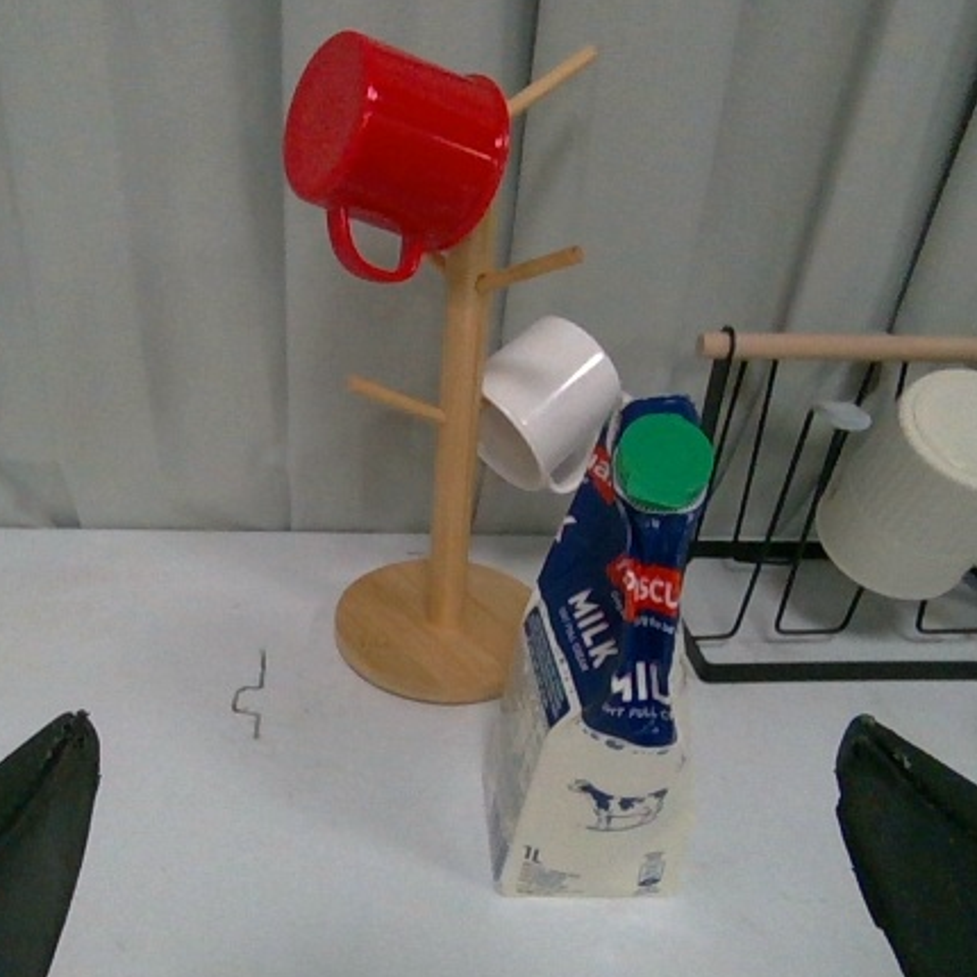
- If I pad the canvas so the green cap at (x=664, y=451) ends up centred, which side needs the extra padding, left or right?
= right
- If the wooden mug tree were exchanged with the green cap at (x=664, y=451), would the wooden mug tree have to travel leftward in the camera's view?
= no
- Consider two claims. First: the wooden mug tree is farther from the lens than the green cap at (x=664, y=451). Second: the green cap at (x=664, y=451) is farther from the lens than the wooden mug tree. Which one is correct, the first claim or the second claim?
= the first claim
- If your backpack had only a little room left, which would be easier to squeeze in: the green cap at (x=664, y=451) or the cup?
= the green cap
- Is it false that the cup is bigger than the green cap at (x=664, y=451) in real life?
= no
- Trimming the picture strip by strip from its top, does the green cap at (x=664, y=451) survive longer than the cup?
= yes
